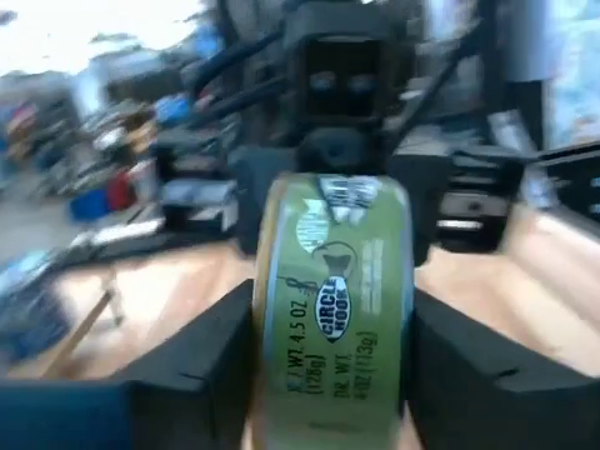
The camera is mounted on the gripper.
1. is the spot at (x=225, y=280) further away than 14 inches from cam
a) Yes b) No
a) Yes
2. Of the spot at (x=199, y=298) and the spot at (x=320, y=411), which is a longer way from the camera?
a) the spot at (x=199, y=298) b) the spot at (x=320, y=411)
a) the spot at (x=199, y=298)
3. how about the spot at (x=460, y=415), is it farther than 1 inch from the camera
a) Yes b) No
a) Yes
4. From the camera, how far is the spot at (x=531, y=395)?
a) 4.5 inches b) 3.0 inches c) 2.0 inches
c) 2.0 inches
